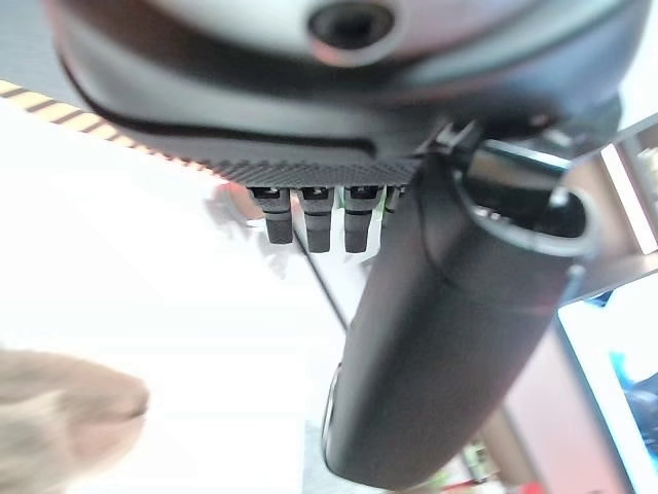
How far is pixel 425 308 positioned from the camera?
5.2cm

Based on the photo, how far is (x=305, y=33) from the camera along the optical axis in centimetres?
4.1

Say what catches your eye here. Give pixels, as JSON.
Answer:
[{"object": "cloth", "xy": [62, 417]}]

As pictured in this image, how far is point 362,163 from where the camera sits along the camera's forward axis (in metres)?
0.062

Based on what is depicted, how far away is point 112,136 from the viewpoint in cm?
34.5

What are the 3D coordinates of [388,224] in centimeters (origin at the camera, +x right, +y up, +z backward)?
(1.0, 0.8, -6.6)

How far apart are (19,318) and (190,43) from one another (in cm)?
27.2

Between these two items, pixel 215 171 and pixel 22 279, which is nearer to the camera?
pixel 215 171

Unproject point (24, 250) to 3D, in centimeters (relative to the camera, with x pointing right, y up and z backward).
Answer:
(-23.5, 0.8, -22.4)

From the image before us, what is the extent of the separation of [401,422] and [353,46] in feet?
0.233

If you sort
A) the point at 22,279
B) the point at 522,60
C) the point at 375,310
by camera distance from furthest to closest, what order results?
the point at 22,279 → the point at 375,310 → the point at 522,60

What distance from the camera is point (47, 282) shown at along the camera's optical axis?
232mm

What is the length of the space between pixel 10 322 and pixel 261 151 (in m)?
0.262

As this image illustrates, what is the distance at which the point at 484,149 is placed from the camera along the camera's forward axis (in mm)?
49

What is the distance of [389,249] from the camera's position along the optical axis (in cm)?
6.1

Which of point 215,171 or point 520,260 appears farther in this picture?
point 215,171

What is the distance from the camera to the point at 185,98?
0.158 feet
